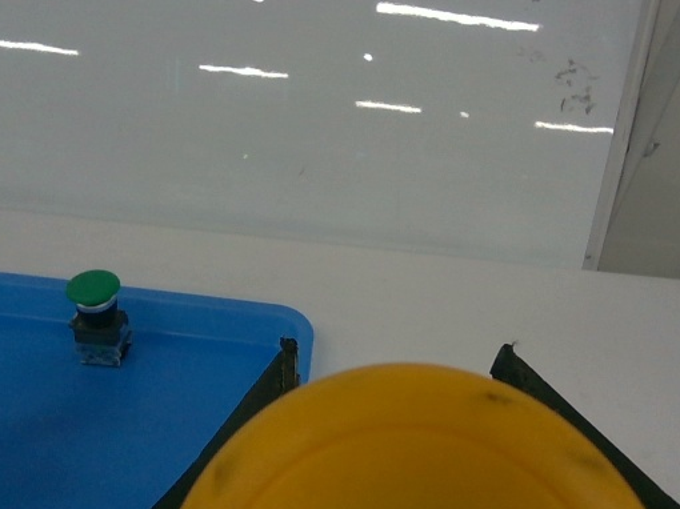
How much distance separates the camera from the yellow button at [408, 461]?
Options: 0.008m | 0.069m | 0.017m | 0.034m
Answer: 0.069m
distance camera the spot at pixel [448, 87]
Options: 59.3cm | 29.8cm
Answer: 59.3cm
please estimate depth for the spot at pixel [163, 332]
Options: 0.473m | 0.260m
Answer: 0.473m
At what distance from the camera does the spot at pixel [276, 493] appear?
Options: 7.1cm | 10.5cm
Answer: 7.1cm
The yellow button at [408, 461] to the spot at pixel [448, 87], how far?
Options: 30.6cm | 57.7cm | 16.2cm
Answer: 57.7cm
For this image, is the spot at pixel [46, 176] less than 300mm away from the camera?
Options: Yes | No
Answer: No
